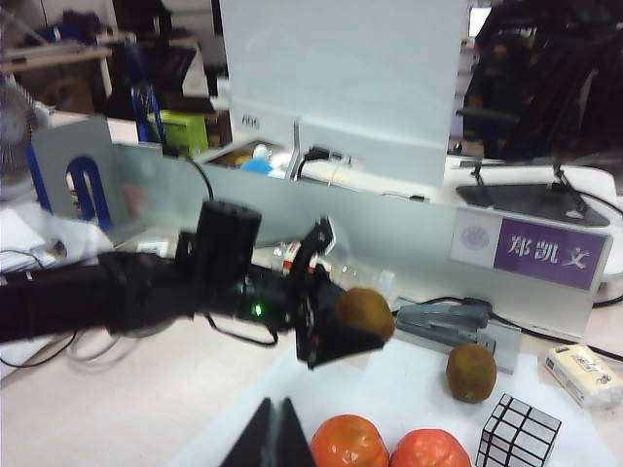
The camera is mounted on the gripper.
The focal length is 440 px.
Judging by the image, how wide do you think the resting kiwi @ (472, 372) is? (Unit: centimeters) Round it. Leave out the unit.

6

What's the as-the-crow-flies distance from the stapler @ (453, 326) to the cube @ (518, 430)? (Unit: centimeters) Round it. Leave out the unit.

19

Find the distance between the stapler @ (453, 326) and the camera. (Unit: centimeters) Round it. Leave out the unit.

60

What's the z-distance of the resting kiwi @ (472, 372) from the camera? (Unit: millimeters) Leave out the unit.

512

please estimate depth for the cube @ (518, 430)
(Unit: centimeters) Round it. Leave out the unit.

43

